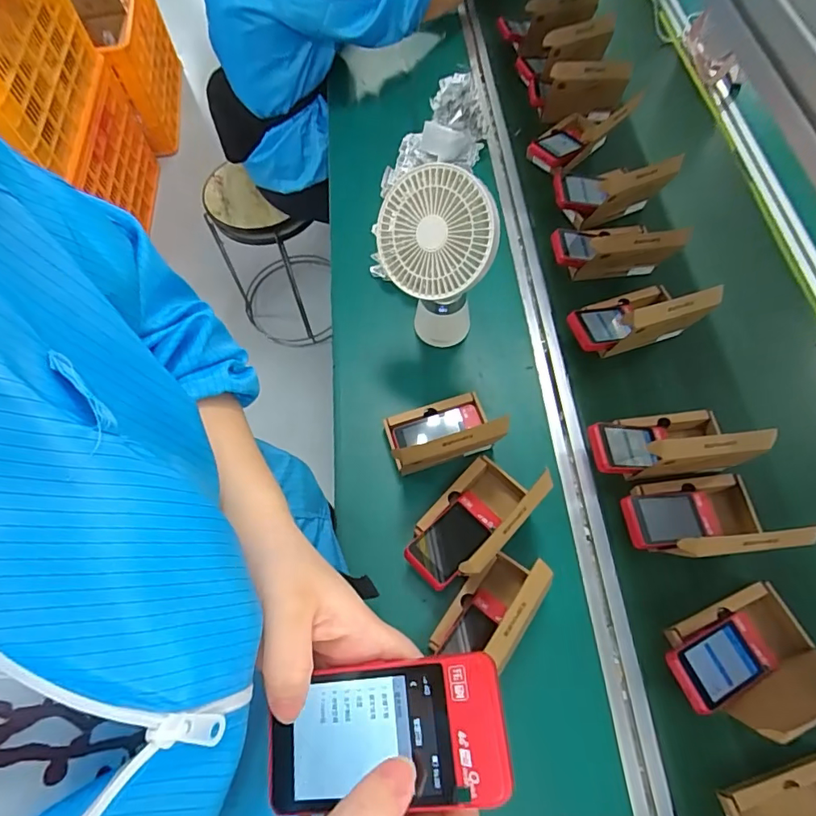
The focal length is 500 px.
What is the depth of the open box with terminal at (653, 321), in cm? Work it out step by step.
Edges: (574, 339), (723, 293)
Physical size ≈ 22.4 cm
Size in pixels = √((723 − 574)² + (339 − 293)²) = 156 px
Distance = focal length × physical size ÷ size in pixels = 500 × 22.4 ÷ 156 = 71.8 cm
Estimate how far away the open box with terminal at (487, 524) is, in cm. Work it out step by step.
Edges: (546, 470), (436, 591)
Physical size ≈ 19.6 cm
Size in pixels = √((546 − 436)² + (591 − 470)²) = 164 px
Distance = focal length × physical size ÷ size in pixels = 500 × 19.6 ÷ 164 = 59.8 cm
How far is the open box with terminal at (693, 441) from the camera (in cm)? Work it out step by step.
Edges: (590, 453), (778, 432)
Physical size ≈ 24.1 cm
Size in pixels = √((778 − 590)² + (453 − 432)²) = 189 px
Distance = focal length × physical size ÷ size in pixels = 500 × 24.1 ÷ 189 = 63.8 cm
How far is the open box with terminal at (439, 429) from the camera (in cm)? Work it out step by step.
Edges: (391, 454), (508, 417)
Physical size ≈ 15.7 cm
Size in pixels = √((508 − 391)² + (454 − 417)²) = 123 px
Distance = focal length × physical size ÷ size in pixels = 500 × 15.7 ÷ 123 = 63.8 cm
